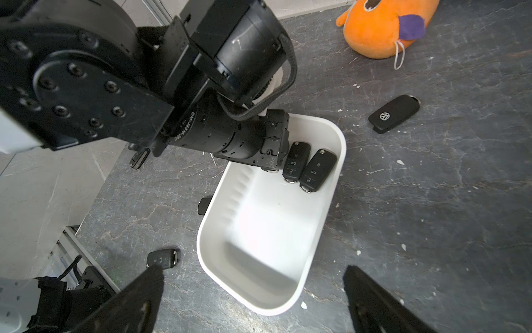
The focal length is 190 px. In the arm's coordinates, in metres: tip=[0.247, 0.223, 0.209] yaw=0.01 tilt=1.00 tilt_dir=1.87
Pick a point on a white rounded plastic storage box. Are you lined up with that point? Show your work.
White rounded plastic storage box: at (263, 222)
Spot straight below the gripper: (306, 272)
Gap right in the picture ≈ -0.074 m
Gap up in the picture ≈ 0.067 m
Picture right, in the arm's axes = (cos(yaw), sin(yaw)) = (cos(0.01), sin(0.01)) = (1.000, 0.010)
Picture up, in the arm's axes = (-sin(yaw), cos(yaw)) = (-0.010, 1.000)
Move = gap right · picture right + gap up · picture up = -0.074 · (1.000, 0.010) + 0.067 · (-0.010, 1.000) = (-0.075, 0.066) m
Target = tip + move = (0.247, 0.223) + (-0.075, 0.066) = (0.172, 0.289) m
Distance to move = √((-0.075)² + 0.066²) = 0.100 m
Lined up (within 0.02 m)? 0.100 ≥ 0.02, so no
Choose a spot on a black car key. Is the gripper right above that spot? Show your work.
Black car key: at (320, 165)
Spot straight below the gripper: (306, 272)
Gap right in the picture ≈ 0.029 m
Gap up in the picture ≈ 0.135 m
Picture right, in the arm's axes = (cos(yaw), sin(yaw)) = (cos(0.01), sin(0.01)) = (1.000, 0.010)
Picture up, in the arm's axes = (-sin(yaw), cos(yaw)) = (-0.010, 1.000)
Move = gap right · picture right + gap up · picture up = 0.029 · (1.000, 0.010) + 0.135 · (-0.010, 1.000) = (0.028, 0.135) m
Target = tip + move = (0.247, 0.223) + (0.028, 0.135) = (0.275, 0.358) m
Distance to move = √(0.028² + 0.135²) = 0.138 m
Lined up (within 0.02 m)? 0.138 ≥ 0.02, so no
